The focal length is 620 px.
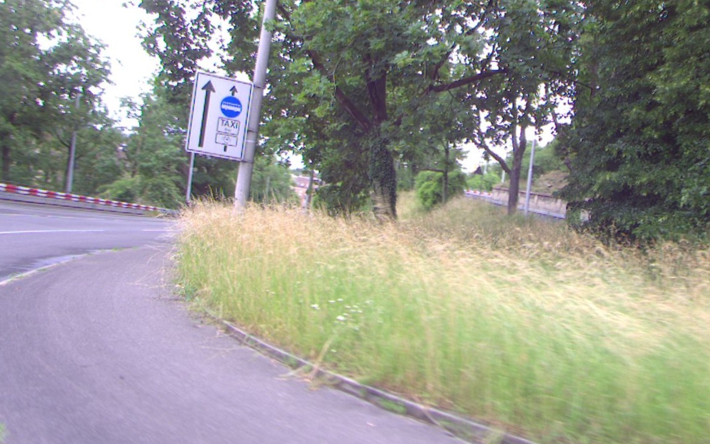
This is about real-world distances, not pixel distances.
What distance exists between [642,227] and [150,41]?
15.2 metres

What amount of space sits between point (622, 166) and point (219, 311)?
953 cm

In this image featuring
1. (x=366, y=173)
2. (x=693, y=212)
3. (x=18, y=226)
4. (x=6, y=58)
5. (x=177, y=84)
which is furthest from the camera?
(x=6, y=58)

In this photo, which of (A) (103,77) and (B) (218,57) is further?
(A) (103,77)

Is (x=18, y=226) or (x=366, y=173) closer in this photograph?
(x=18, y=226)

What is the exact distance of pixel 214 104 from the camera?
14655 millimetres

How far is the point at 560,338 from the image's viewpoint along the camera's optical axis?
4.48 meters

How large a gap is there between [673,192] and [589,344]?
30.5ft

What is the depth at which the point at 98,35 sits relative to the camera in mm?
41147

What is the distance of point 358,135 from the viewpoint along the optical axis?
24.0 metres

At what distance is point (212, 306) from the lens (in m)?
8.26

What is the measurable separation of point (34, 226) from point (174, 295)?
13.4 metres

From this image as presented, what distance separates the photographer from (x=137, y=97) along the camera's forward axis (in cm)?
6013

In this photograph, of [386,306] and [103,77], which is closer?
[386,306]

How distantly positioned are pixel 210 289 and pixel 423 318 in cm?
393

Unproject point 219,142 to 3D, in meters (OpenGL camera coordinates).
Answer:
(-3.03, 1.74, -14.74)

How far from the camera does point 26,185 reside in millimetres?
41712

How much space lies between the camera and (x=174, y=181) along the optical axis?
77597 millimetres

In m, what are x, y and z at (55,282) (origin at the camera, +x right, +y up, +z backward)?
(-4.40, -0.88, -9.96)

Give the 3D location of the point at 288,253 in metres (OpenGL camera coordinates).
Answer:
(-0.70, -0.34, -6.90)

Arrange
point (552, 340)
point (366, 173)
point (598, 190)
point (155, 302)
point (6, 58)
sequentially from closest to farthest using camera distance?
point (552, 340), point (155, 302), point (598, 190), point (366, 173), point (6, 58)

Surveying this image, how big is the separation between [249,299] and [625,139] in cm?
974

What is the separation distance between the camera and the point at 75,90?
1609 inches
